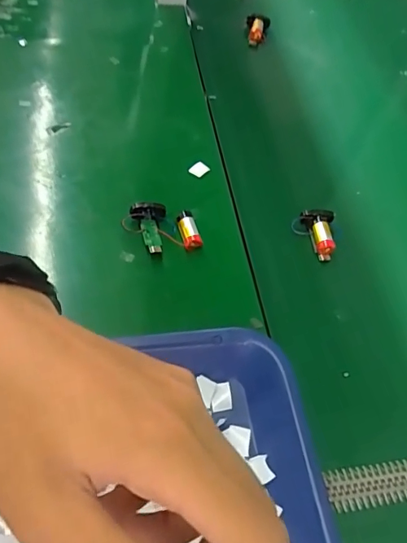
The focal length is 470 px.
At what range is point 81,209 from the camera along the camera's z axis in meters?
0.442

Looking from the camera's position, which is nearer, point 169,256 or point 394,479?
point 394,479

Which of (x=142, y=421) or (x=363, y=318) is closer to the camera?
(x=142, y=421)

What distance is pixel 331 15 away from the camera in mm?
709

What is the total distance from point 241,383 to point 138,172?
229mm

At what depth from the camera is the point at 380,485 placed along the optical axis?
360mm

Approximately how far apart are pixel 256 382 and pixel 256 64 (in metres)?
0.454

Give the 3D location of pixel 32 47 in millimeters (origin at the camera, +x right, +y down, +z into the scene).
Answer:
(-206, -270, 541)

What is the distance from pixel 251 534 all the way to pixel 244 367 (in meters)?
0.222

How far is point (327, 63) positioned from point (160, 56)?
0.239 metres

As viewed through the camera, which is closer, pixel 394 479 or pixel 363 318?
pixel 394 479

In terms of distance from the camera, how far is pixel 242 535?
148 millimetres

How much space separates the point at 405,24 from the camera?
0.695 metres

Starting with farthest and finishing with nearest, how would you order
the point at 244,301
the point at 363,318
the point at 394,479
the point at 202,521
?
the point at 244,301, the point at 363,318, the point at 394,479, the point at 202,521

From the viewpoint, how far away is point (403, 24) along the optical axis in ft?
2.288

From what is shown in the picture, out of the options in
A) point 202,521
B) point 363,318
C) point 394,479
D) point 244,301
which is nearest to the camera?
point 202,521

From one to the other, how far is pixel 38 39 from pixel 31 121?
149 millimetres

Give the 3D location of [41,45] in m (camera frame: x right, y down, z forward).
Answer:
(-0.197, -0.275, 0.548)

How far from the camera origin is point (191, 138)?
502mm

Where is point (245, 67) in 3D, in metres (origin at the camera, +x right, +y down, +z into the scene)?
(0.057, -0.281, 0.630)

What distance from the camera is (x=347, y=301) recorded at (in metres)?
0.448

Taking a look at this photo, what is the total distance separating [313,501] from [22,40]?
22.04 inches

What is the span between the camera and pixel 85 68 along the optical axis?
53.8 cm
